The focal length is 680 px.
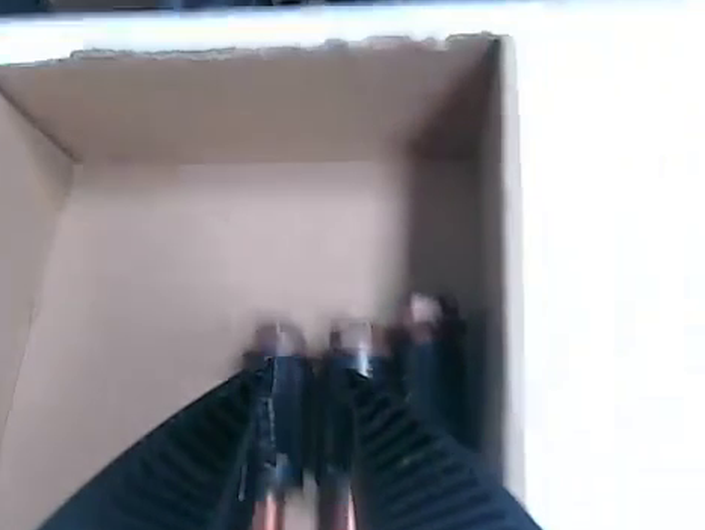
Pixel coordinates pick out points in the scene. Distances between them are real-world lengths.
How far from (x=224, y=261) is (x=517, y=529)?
13.4cm

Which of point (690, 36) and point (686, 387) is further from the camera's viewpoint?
point (690, 36)

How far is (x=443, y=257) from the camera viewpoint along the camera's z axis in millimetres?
193

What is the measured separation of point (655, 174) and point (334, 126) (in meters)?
0.092

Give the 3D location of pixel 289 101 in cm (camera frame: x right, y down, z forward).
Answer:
(-1.8, -4.6, 19.1)

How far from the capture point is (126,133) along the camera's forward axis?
211 mm

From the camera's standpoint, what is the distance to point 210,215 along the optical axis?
0.687ft

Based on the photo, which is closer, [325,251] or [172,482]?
[172,482]

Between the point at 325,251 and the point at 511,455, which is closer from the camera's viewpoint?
the point at 511,455

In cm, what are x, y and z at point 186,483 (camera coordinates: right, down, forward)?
(-2.3, 3.1, 9.5)

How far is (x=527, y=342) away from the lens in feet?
0.601

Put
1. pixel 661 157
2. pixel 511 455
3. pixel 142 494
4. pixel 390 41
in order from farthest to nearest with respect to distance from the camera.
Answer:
pixel 661 157 → pixel 390 41 → pixel 511 455 → pixel 142 494

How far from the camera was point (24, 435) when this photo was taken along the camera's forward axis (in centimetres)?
19.0

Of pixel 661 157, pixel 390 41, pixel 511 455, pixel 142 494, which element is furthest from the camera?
pixel 661 157

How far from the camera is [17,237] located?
20.2 cm

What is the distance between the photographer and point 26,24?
0.256 m

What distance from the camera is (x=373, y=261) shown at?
196 millimetres

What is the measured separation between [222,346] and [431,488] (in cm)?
10.8

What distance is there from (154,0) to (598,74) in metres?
1.132

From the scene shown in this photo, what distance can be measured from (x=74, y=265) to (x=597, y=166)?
0.159 metres

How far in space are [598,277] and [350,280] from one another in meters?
0.068

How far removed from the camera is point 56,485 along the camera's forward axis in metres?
0.183

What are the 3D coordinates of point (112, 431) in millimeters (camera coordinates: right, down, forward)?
(-67, 46, 187)
